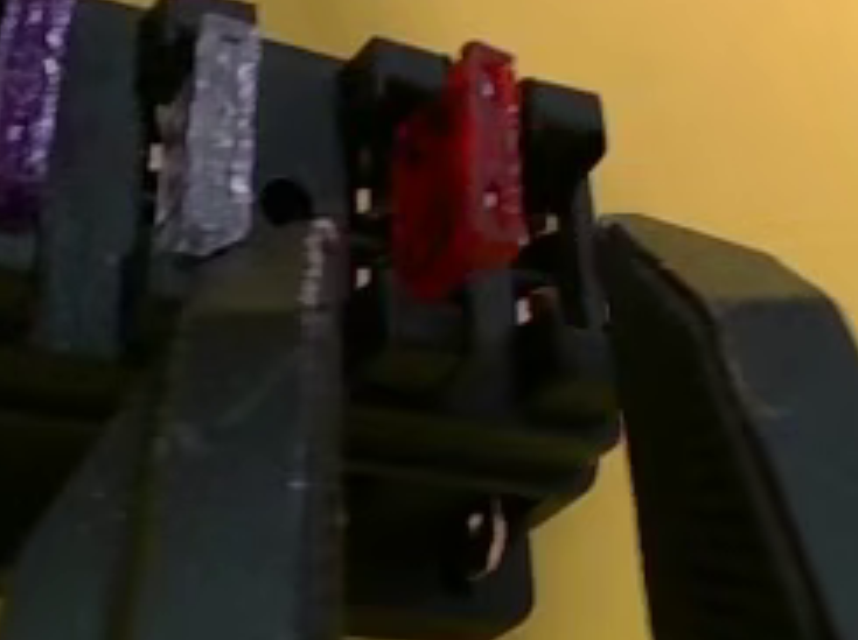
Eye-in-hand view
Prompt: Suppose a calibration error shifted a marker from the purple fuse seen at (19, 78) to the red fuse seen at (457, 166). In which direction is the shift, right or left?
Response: right

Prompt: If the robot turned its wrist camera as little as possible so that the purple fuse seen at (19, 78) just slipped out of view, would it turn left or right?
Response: right

